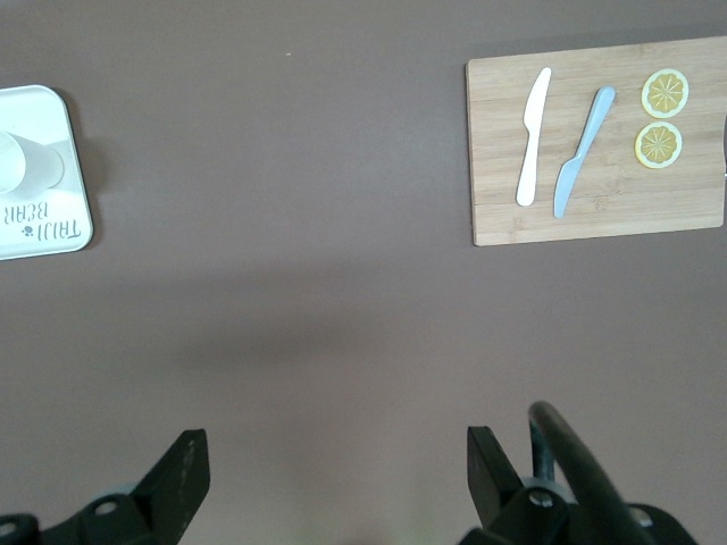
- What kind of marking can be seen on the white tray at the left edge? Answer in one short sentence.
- It has dark printed lettering that appears upside down.
- What's the depth of the tray at (50, 227) in this frame? Tell me briefly.
- It's about 0.606m away.
- Range to point (284, 504)? Tell me briefly.
- 0.668m.
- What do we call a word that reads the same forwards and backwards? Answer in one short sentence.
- Such a word is called a palindrome.
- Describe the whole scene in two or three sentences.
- A plain grey surface is seen from above, with a light wooden board at the upper right holding two knives and two lemon slices. A white tray with a white cup-like object on it is partly visible at the left edge. Black gripper parts reach in from the bottom of the view.
- How far is point (203, 454) from where the picture was taken? Tell me briefly.
- About 0.146m.
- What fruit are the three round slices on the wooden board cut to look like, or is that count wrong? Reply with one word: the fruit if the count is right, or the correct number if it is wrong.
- Two
- Of point (341, 462) and point (604, 52), which has the smaller depth? Tell me briefly.
- Point (604, 52) is closer.
